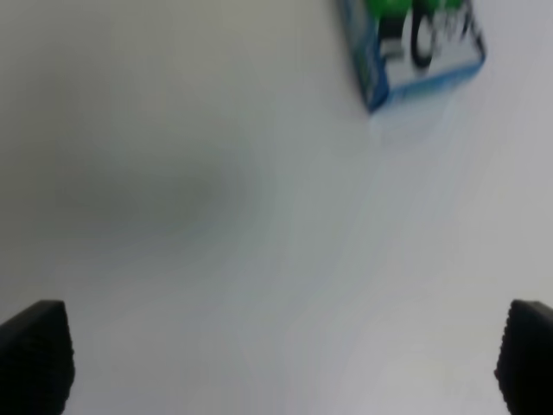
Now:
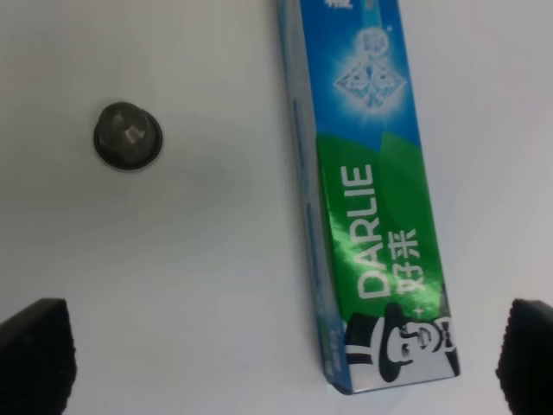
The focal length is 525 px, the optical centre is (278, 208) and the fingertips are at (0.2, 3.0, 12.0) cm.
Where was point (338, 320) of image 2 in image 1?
[370, 28]
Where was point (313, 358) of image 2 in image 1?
[355, 93]
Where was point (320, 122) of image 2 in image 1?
out of view
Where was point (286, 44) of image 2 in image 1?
out of view
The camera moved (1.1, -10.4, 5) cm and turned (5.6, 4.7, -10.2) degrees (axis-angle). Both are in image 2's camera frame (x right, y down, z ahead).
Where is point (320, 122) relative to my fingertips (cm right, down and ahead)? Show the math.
Same point in image 1: out of view, so can't triangulate
Estimated depth ≈ 25.9 cm
Right of the camera = (x - centre x) * depth / focal length = (320 - 278) * 25.9 / 525 = 2.1 cm
Down from the camera = (y - centre y) * depth / focal length = (122 - 208) * 25.9 / 525 = -4.2 cm
From the fingertips = (right, down, depth) - fingertips = (2.1, -4.2, 25.9) - (0.2, 3.0, 12.0) = (1.9, -7.2, 13.9) cm
Between the fingers? no
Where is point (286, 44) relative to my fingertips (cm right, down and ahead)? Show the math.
Same point in image 1: out of view, so can't triangulate
Estimated depth ≈ 29.9 cm
Right of the camera ≈ 0.4 cm
Down from the camera ≈ -9.2 cm
From the fingertips = (right, down, depth) - fingertips = (0.4, -9.2, 29.9) - (0.2, 3.0, 12.0) = (0.2, -12.2, 17.9) cm
Between the fingers? no
